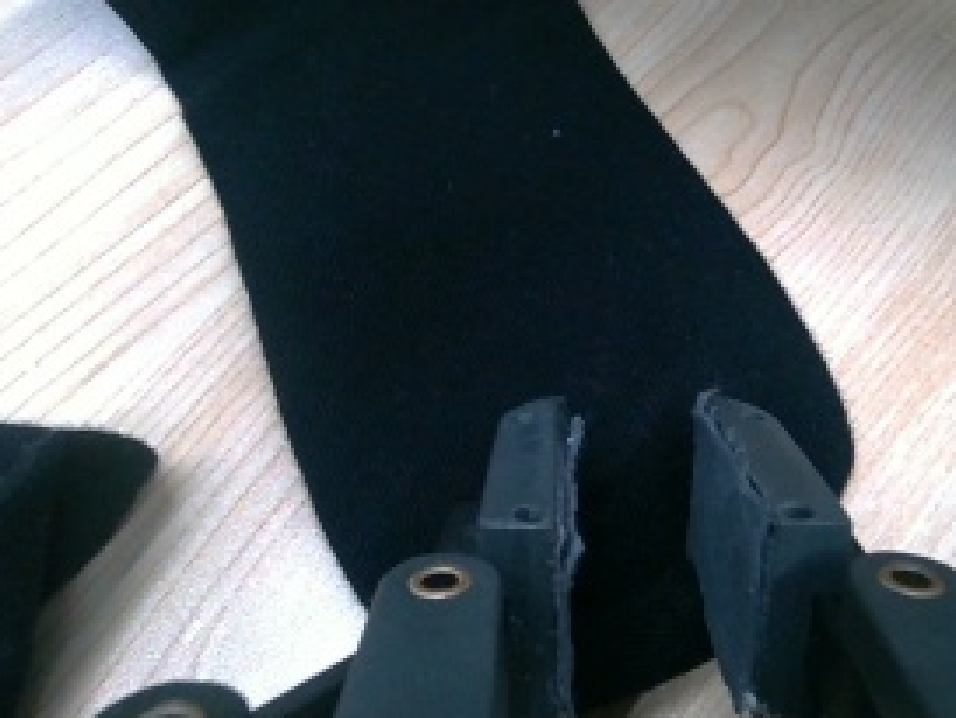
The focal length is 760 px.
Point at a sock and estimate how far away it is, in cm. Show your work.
Position in the image: (499, 257)
Edges: (274, 386), (719, 207)
Size in pixels = √((719 - 274)² + (386 - 207)²) = 480 px
Actual size ≈ 8.2 cm
Depth = focal length × actual size / size in pixels = 760 × 8.2 / 480 = 13.0 cm
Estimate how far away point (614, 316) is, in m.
0.117
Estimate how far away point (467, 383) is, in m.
0.111
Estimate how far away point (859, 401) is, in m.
0.122
